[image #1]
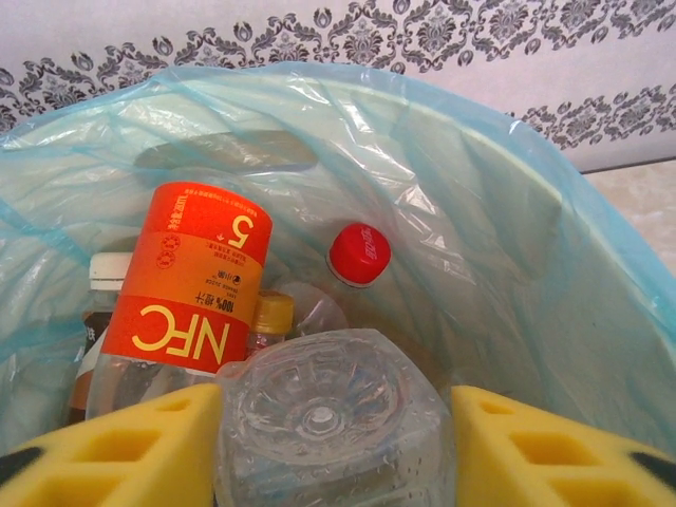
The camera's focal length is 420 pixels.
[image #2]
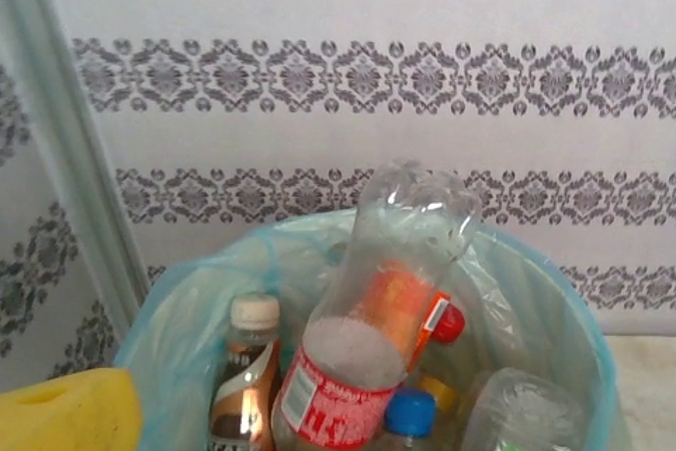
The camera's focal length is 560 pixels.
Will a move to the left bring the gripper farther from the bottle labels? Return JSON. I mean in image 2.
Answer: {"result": false}
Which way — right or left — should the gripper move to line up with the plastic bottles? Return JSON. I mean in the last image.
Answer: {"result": "left"}
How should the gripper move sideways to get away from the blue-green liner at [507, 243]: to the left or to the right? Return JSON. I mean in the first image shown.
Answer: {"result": "left"}
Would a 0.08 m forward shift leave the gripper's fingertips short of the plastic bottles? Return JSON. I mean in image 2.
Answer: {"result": true}
